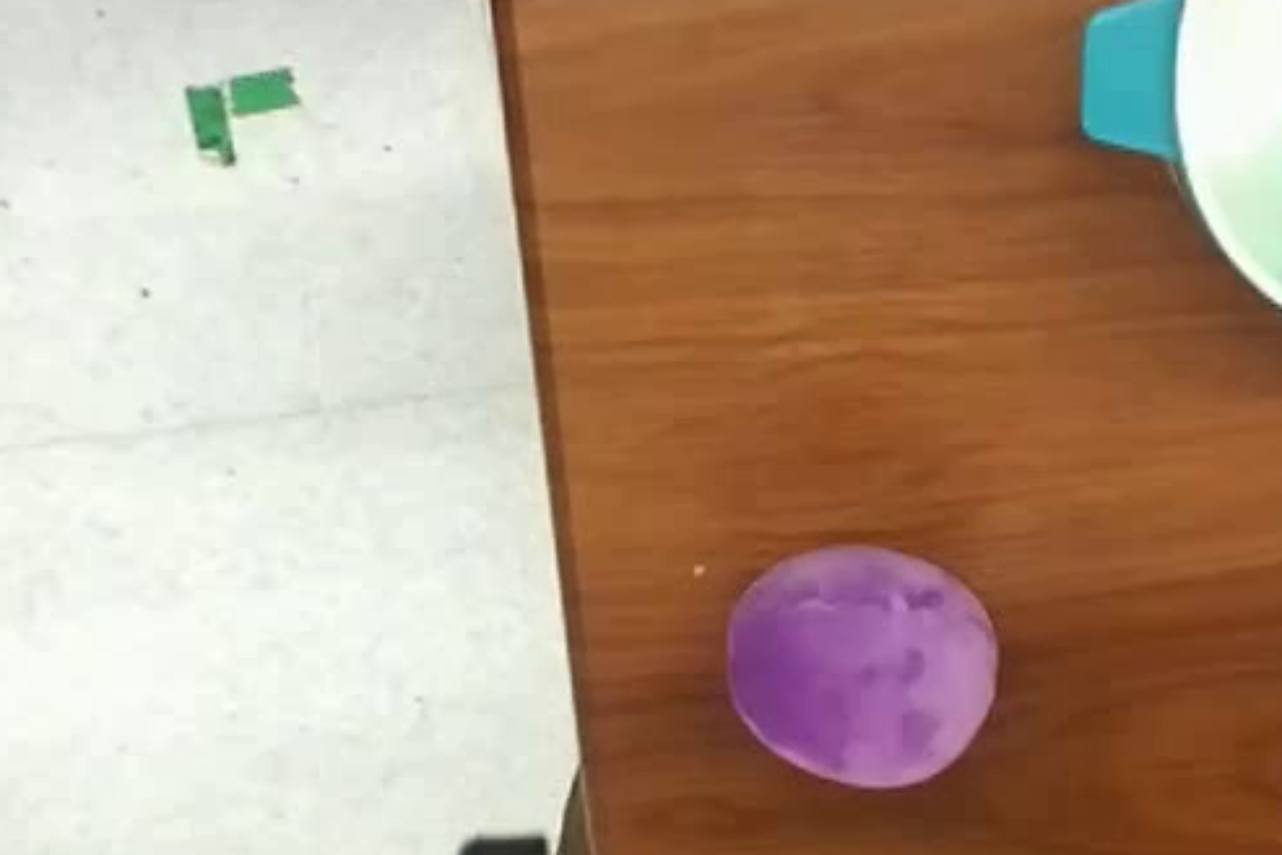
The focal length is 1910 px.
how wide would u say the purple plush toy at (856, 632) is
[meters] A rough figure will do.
0.07m, roughly.
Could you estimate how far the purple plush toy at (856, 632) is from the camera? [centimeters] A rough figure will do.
I'd estimate 46cm.
